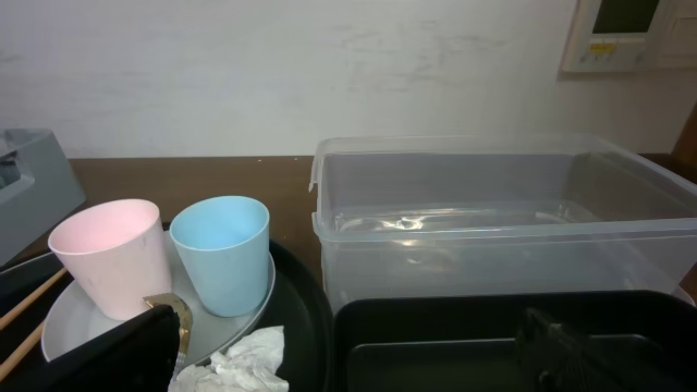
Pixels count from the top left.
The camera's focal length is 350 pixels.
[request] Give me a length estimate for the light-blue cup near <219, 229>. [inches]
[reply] 4 in
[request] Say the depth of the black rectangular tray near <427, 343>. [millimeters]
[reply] 287 mm
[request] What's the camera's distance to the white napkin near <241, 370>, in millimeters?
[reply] 232 mm
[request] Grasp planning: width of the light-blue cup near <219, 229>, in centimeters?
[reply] 7 cm
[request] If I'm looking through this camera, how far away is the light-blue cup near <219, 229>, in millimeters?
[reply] 320 mm
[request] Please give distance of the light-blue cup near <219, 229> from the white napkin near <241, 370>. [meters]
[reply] 0.13 m
